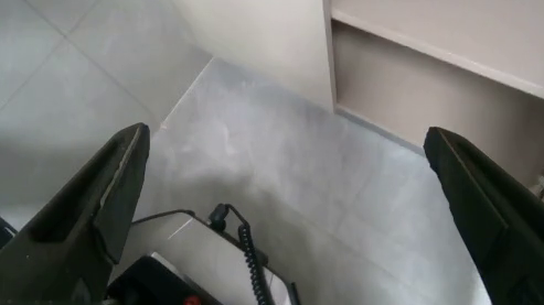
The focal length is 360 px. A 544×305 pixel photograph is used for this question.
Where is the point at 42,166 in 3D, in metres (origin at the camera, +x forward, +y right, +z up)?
(0.764, -0.495, -0.031)

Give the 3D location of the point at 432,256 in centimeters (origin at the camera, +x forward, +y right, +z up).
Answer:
(75.1, 32.8, -21.2)

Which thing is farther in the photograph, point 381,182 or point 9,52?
point 381,182

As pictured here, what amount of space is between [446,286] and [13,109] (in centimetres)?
89.3

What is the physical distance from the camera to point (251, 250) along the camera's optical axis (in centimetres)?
70.5

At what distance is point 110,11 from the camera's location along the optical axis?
0.678 meters

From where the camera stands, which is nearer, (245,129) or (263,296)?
(263,296)

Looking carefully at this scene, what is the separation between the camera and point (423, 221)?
77.5cm

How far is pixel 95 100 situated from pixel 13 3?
0.265m

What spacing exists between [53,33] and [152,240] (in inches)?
16.62

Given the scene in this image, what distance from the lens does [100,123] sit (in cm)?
83.1

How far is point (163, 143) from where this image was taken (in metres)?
0.981

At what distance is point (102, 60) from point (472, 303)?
88.7 cm

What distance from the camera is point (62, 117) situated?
0.735 m

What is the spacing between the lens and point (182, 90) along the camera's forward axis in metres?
1.002

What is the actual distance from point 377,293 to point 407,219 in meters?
0.166

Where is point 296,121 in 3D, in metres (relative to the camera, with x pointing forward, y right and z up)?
(0.899, 0.060, 0.078)

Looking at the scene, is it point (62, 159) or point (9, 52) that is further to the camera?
point (62, 159)

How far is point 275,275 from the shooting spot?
732mm

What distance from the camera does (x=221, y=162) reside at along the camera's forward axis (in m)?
0.925

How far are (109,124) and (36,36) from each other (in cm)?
29.1
